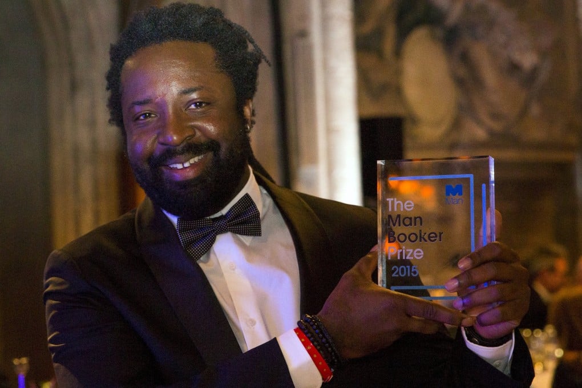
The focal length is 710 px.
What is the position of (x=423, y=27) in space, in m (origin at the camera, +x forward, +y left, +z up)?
(8.15, -1.51, 1.90)

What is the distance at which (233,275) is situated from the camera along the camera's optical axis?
1755 millimetres

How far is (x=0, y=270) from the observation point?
16.0 feet

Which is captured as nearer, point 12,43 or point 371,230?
point 371,230

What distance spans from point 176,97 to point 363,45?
6103 millimetres

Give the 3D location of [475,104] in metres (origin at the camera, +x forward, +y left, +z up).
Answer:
(8.39, -2.16, 1.06)

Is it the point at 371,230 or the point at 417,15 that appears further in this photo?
the point at 417,15

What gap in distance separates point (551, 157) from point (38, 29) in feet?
20.6

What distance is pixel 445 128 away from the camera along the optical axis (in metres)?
8.25

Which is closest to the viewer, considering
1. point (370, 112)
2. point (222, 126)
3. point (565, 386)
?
point (222, 126)

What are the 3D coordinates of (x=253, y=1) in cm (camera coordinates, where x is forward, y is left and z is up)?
(514, 27, 139)

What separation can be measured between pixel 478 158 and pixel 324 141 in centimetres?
382

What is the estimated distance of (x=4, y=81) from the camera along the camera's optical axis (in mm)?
4895

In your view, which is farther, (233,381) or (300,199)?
(300,199)

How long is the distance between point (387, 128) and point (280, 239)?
760mm

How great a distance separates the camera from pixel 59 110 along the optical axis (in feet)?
16.6

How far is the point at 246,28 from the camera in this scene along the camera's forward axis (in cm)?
509

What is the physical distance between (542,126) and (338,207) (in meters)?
7.37

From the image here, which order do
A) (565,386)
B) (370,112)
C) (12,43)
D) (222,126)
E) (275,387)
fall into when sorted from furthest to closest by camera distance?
(370,112) > (12,43) > (565,386) > (222,126) > (275,387)

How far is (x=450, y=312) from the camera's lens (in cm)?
135

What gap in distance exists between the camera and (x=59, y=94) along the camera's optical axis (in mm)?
5062

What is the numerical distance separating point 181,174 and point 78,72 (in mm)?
3716

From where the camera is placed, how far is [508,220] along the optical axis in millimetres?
8930
